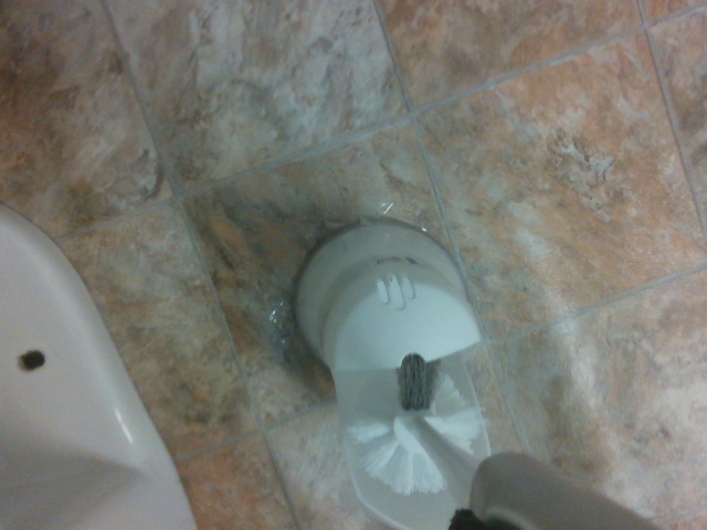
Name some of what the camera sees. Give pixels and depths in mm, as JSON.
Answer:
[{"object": "tiled floor", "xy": [552, 166], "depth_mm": 484}]

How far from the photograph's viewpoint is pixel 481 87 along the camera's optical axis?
47.7cm

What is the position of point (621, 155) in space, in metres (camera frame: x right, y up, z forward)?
(0.192, 0.073, 0.486)

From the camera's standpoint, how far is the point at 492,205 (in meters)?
0.48

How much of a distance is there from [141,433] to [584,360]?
1.061 feet

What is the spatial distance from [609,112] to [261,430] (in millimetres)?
341

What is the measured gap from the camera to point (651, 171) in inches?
19.24

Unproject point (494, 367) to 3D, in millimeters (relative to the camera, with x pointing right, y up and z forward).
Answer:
(102, -81, 490)

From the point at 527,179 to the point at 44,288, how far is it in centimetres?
34.1

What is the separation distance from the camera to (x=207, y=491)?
493 mm

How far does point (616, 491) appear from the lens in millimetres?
498

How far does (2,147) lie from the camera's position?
0.46m

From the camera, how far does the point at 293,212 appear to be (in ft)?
1.57

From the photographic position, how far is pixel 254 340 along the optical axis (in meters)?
0.48

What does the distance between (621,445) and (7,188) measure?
475mm
